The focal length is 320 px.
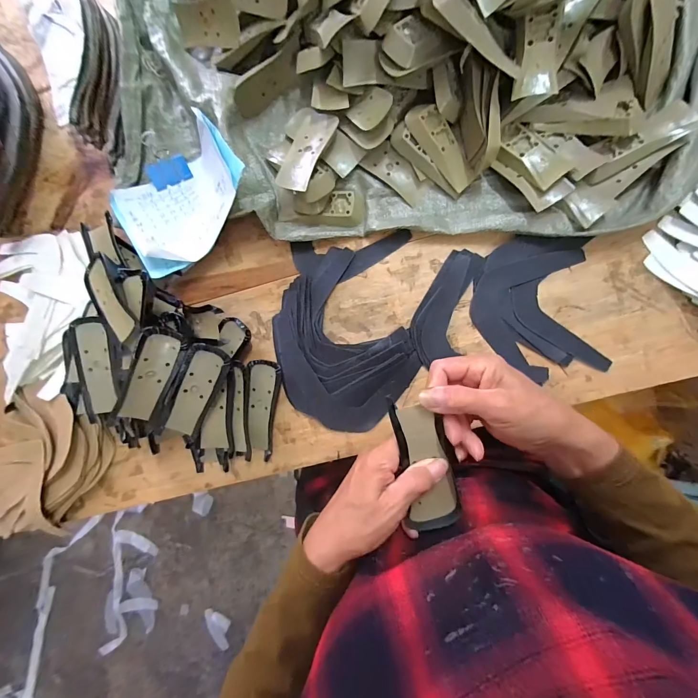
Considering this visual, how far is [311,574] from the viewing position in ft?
0.809

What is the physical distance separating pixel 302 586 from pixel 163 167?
50.7cm

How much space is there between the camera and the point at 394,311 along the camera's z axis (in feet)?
1.299

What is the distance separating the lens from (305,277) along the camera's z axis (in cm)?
40.3

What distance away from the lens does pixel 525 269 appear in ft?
1.241

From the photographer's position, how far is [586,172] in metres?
0.346

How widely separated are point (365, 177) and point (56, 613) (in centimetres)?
173.8

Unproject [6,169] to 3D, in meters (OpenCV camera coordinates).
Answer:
(-0.459, -0.240, 0.433)

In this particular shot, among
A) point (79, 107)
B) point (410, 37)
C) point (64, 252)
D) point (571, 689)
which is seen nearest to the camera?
point (571, 689)

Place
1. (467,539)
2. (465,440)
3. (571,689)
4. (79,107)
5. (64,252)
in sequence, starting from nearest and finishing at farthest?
(571,689) → (467,539) → (465,440) → (79,107) → (64,252)

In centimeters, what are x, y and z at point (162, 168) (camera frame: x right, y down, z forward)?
(-24.9, -24.0, 43.0)

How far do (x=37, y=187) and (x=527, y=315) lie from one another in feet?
2.276

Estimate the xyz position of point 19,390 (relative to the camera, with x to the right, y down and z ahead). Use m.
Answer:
(-0.424, 0.053, 0.416)

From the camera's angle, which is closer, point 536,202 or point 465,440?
point 465,440

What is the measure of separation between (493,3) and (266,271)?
14.01 inches

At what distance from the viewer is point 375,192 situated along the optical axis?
1.314 ft

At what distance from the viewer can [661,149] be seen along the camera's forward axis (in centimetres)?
34.6

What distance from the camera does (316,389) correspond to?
1.266 ft

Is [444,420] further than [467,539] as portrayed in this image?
Yes

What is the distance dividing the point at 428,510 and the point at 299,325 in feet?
0.791

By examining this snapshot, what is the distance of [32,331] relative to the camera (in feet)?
1.337

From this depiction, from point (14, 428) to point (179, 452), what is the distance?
0.803ft

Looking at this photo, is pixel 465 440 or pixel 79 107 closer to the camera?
pixel 465 440
